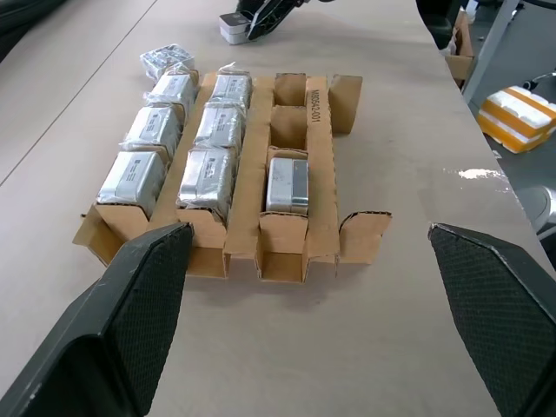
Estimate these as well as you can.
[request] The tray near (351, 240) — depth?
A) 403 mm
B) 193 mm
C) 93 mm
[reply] B) 193 mm
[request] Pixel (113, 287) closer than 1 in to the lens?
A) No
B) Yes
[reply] A) No
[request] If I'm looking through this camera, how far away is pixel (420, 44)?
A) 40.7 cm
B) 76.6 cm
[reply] A) 40.7 cm
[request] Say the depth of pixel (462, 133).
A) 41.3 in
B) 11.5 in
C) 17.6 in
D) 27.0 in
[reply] B) 11.5 in
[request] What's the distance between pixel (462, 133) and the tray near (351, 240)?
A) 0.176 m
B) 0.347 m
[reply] A) 0.176 m
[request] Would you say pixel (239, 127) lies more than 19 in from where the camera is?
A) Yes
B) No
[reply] B) No
